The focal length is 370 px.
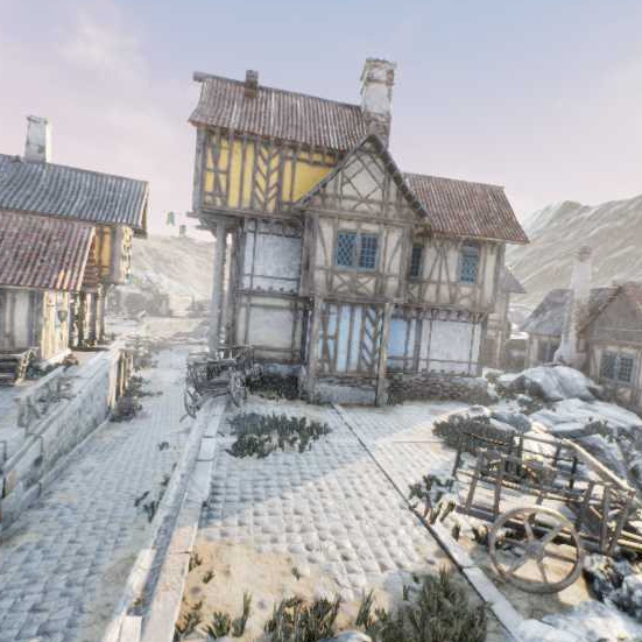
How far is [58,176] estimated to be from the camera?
20843 millimetres

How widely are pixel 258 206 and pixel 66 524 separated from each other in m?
11.6

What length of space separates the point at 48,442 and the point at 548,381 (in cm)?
1885

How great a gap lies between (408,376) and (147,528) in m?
11.3

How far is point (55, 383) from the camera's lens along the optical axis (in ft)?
35.0

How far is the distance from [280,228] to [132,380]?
62.0 feet

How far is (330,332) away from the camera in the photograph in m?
14.1

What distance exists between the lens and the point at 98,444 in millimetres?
14834

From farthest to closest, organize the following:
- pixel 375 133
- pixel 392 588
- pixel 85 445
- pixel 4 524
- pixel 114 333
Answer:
pixel 114 333 > pixel 85 445 > pixel 375 133 > pixel 4 524 > pixel 392 588

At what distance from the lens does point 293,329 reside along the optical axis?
16073 mm

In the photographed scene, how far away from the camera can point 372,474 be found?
27.1 ft

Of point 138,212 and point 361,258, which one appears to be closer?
point 361,258

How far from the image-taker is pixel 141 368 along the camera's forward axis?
32.7m

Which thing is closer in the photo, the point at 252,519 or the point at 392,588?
the point at 392,588

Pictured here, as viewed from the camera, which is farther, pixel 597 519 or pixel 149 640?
pixel 597 519

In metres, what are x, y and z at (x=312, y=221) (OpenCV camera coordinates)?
(-0.26, -3.62, 13.62)

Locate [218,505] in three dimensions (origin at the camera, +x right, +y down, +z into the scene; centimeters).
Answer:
(-179, 325, 667)

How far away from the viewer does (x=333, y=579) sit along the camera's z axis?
503 centimetres

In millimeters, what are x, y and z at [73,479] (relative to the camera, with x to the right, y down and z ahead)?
(-6666, 4290, 10435)

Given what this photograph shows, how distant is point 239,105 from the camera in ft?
50.6

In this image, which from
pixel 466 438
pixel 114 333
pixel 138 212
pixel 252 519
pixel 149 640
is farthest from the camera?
pixel 114 333

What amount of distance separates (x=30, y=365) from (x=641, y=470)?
2149cm

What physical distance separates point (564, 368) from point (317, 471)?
16.0 metres
